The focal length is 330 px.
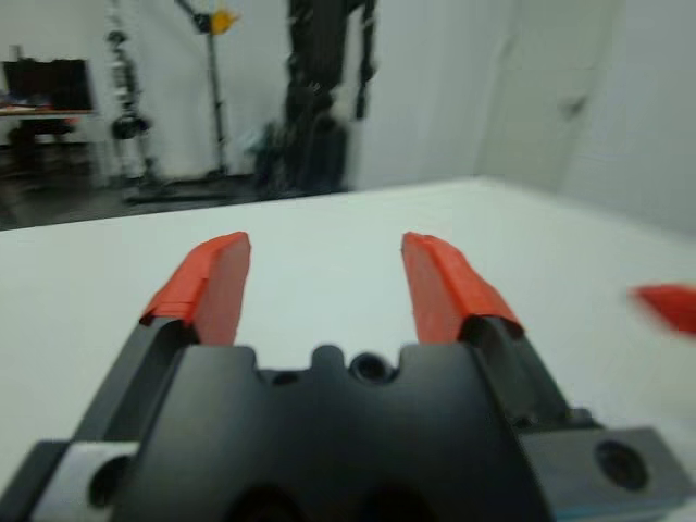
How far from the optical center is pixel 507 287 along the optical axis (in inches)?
15.09

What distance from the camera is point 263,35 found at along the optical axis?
2590 millimetres

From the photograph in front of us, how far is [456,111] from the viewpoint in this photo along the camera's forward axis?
3033 millimetres

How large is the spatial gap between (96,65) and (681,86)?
394.0cm

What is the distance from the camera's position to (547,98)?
2.57m

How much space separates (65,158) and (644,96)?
461.6cm

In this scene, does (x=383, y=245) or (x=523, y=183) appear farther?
(x=523, y=183)

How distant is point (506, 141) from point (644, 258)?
302.7 centimetres

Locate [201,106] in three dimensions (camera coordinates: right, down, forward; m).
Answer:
(-1.061, -1.417, 2.759)

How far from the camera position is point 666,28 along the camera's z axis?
69.51 inches

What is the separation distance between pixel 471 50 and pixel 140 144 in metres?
2.85

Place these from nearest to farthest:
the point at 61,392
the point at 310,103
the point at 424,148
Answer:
the point at 61,392 < the point at 310,103 < the point at 424,148

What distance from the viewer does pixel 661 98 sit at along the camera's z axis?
6.146 ft

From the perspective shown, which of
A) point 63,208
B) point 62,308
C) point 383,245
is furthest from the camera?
point 63,208

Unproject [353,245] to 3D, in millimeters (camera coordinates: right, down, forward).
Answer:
(39, -42, 483)

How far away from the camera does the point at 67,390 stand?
0.721ft

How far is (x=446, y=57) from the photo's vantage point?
277.7cm

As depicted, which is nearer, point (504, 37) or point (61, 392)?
point (61, 392)

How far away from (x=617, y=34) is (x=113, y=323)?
3.15 m

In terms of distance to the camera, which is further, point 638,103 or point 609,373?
point 638,103

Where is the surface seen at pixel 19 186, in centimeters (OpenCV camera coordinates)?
(-284.3, -80.5, 295.6)

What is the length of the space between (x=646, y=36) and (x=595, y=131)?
598 millimetres

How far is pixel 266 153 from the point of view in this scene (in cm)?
231.6
